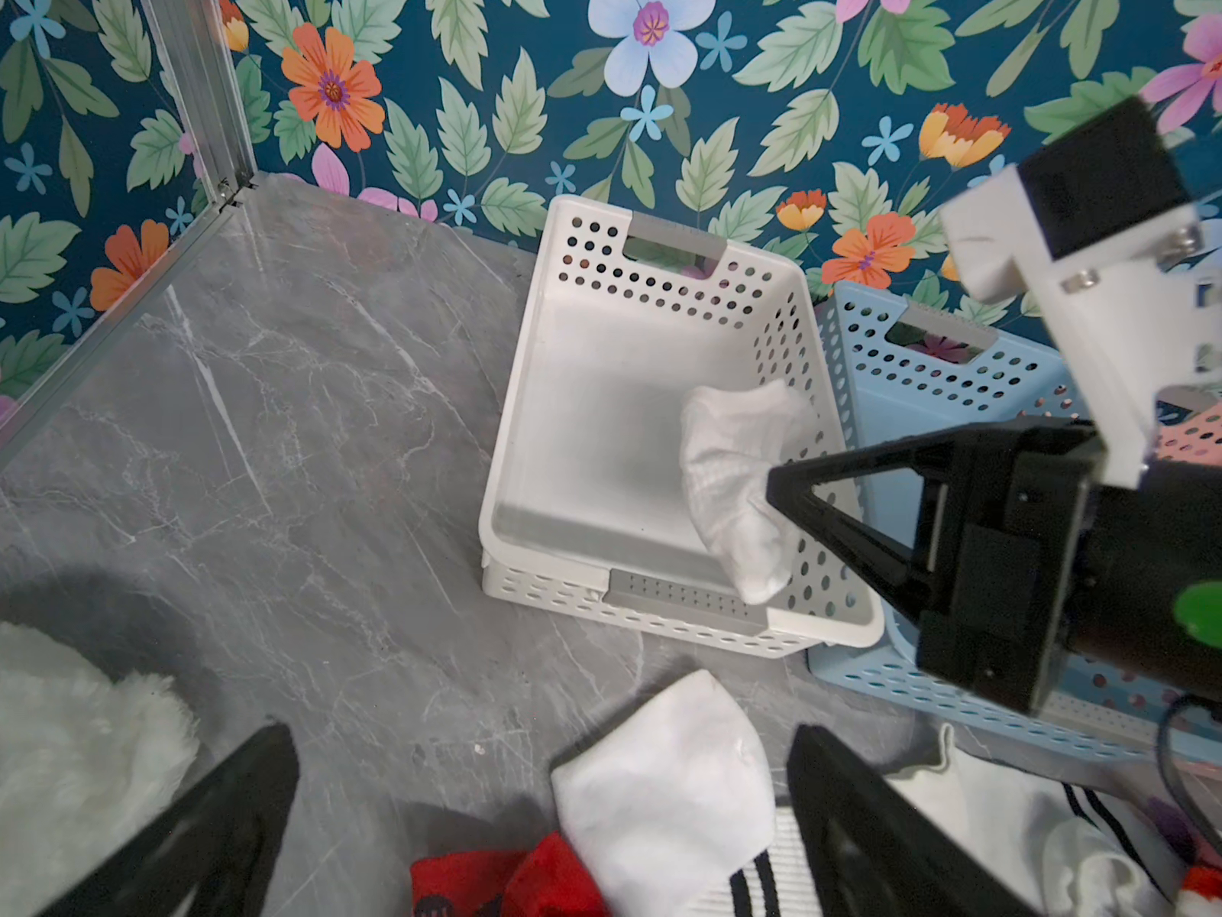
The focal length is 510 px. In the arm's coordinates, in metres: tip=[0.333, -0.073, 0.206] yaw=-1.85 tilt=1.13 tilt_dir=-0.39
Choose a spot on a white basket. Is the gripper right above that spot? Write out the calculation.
White basket: pixel (634, 332)
Where the gripper would land: (463, 826)
Gap right in the image ≈ 0.114 m
Gap up in the image ≈ 0.338 m
Image right, in the arm's axes = (cos(yaw), sin(yaw)) = (cos(-1.85), sin(-1.85)) = (-0.276, -0.961)
Image up, in the arm's axes = (-sin(yaw), cos(yaw)) = (0.961, -0.276)
Move = gap right × image right + gap up × image up = 0.114 × (-0.276, -0.961) + 0.338 × (0.961, -0.276) = (0.293, -0.203) m
Goal = tip + move = (0.333, -0.073) + (0.293, -0.203) = (0.626, -0.276) m
Length of the move = √(0.293² + (-0.203)²) = 0.356 m
Lined up (within 0.02 m)? 0.356 ≥ 0.02, so no
